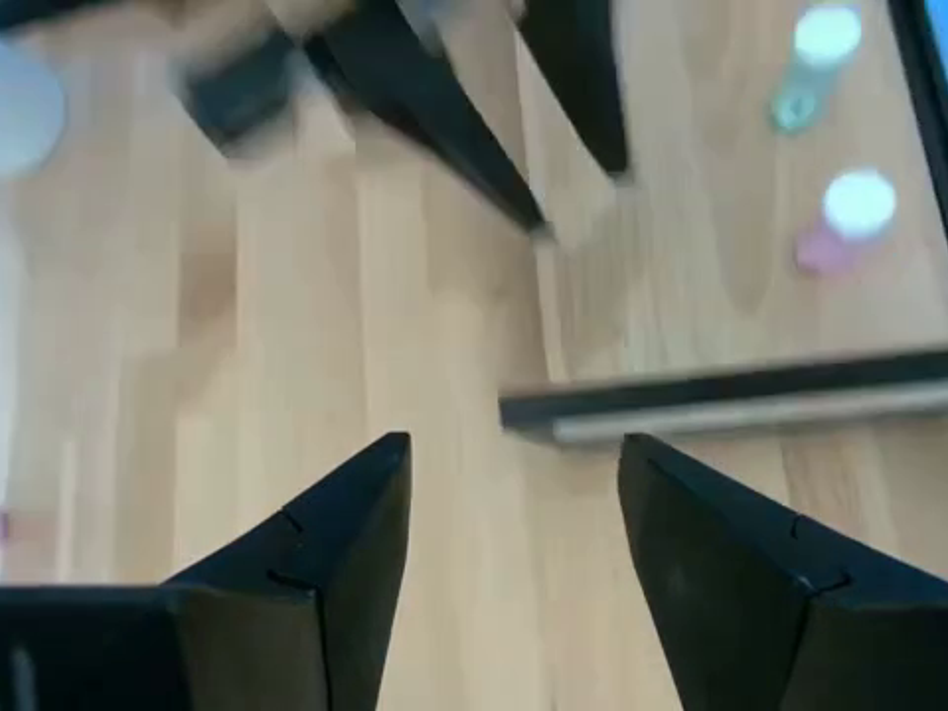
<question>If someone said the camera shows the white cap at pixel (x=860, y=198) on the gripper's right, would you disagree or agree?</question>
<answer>agree</answer>
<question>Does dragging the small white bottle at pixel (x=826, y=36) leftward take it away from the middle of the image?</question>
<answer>no</answer>
